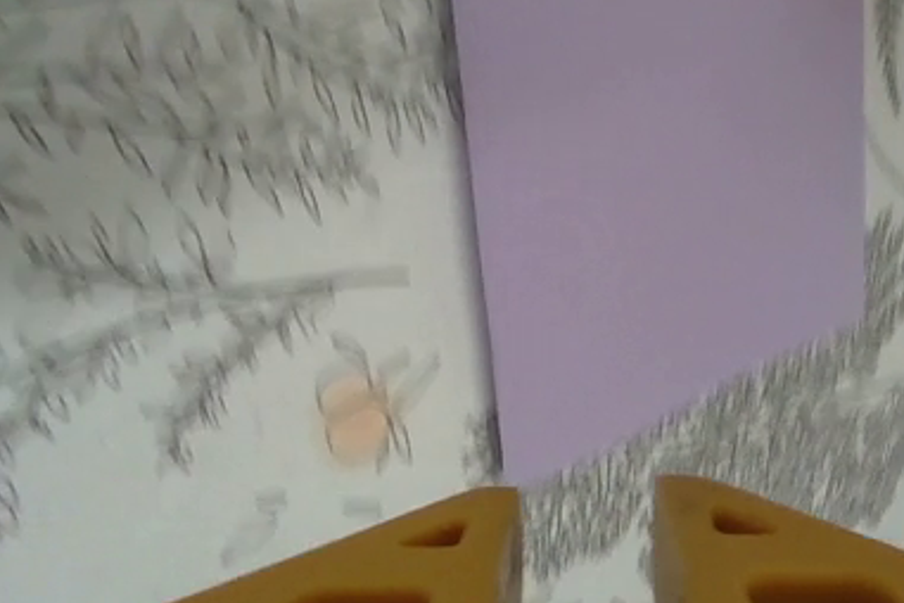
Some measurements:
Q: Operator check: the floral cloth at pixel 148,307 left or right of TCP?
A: left
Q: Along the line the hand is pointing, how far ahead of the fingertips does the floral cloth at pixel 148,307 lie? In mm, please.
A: 36
